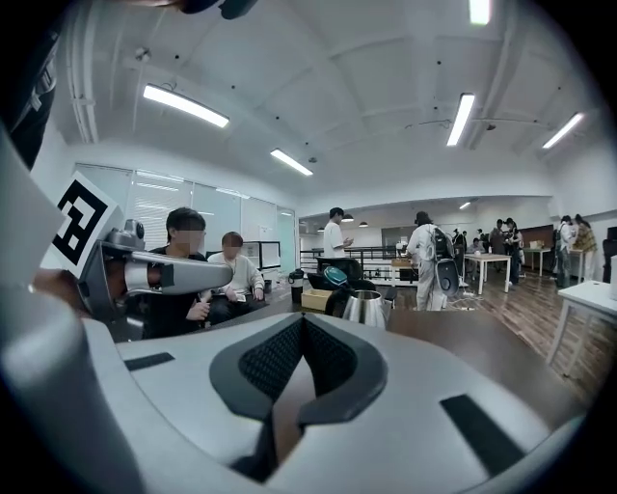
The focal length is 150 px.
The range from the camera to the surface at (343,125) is 2.62 m.
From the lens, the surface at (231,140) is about 2.59 m away.
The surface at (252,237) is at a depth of 3.26 m.
